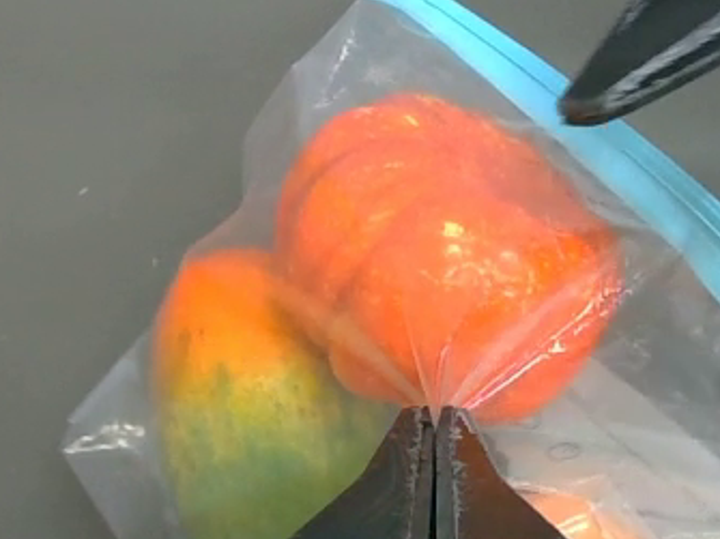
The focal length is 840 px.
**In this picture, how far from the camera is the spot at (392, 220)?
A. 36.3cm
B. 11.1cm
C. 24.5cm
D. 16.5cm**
D.

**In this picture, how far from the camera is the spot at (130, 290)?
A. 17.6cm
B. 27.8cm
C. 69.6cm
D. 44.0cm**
B.

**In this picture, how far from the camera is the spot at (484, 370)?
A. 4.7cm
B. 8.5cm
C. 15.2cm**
C.

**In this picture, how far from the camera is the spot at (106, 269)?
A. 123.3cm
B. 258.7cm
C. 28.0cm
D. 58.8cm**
C.

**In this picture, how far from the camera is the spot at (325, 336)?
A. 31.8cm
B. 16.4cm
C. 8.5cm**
B.

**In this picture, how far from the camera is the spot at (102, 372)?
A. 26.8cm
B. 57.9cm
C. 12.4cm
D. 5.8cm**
A.

